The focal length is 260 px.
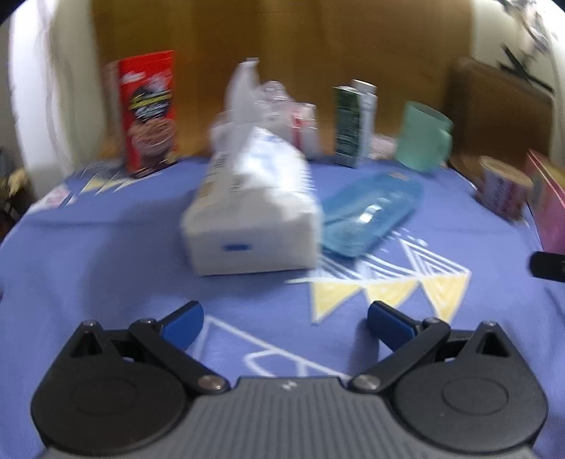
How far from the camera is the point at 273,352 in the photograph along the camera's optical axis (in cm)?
13.6

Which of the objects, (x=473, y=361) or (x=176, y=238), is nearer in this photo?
(x=473, y=361)

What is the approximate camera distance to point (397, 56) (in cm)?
36.3

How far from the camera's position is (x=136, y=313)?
6.00 inches

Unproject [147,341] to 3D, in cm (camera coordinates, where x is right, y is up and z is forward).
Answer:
(-4.8, -3.3, 7.5)

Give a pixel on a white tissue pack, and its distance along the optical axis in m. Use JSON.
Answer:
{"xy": [253, 208], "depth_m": 0.157}

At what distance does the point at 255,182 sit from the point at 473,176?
410mm

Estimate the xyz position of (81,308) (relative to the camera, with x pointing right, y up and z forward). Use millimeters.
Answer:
(-158, -50, 149)

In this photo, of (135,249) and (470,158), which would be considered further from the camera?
(470,158)

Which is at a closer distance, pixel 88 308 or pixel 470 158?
pixel 88 308

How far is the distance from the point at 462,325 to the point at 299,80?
1.462ft

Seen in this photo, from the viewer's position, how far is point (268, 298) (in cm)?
16.9

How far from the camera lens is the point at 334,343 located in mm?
141

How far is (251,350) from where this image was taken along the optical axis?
137mm

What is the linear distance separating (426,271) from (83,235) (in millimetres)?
336

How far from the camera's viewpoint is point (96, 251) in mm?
203

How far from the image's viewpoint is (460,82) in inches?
14.16

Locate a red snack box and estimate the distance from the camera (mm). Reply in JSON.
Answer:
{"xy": [150, 113], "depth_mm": 314}

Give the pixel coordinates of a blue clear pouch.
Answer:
(369, 214)

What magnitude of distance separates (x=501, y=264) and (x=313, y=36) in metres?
0.443
